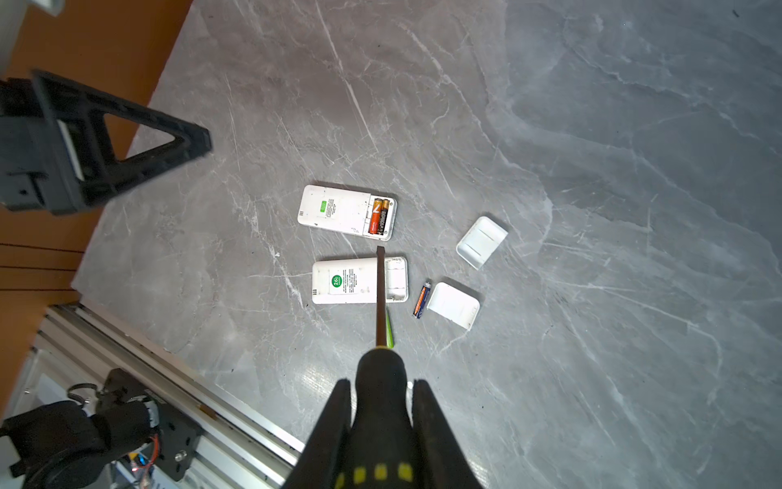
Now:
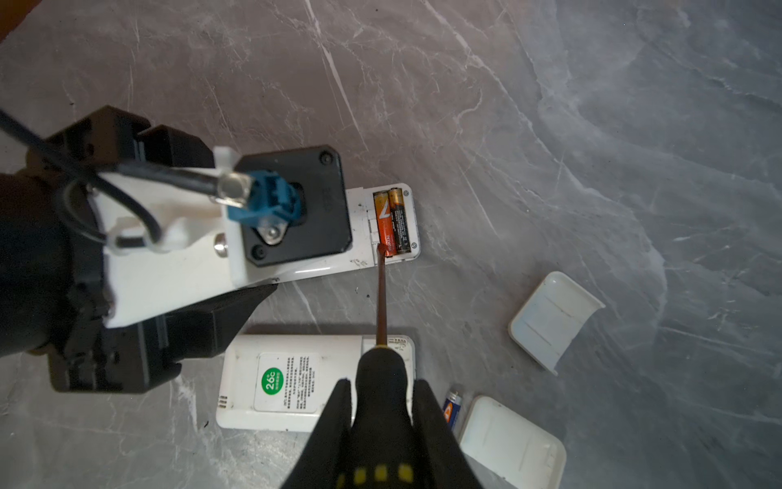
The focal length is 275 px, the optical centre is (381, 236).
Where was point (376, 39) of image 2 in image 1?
[380, 69]
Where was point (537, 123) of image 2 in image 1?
[484, 121]
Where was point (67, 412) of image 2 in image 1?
[241, 304]
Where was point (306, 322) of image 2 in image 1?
[350, 253]
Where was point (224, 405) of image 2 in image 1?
[315, 293]
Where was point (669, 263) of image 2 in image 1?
[555, 206]
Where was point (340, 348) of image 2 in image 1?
[368, 263]
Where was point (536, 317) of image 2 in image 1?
[472, 242]
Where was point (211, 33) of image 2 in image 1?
[274, 78]
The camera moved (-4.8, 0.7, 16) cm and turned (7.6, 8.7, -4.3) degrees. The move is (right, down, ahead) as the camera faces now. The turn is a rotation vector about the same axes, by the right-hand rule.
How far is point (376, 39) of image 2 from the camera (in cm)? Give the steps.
Same point in image 1: (380, 69)
Lens distortion: small, but non-square pixels can throw off triangulation
Estimated depth: about 28.3 cm
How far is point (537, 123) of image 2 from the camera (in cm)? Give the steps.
Same point in image 1: (484, 121)
Lens distortion: small
With the camera's turn undone = (484, 121) rotated by (-7.6, -8.7, 4.3) degrees = (442, 172)
Shift in x = 442 - 537 = -95 px
Pixels from centre = 442 - 381 = 61 px
Depth = (focal length * move right - pixels from centre * move ahead) / shift = (275 * (-4.8) - 61 * 16) / (-95) = (-1320 - 976) / (-95) = -2296 / (-95) = 24.2 cm
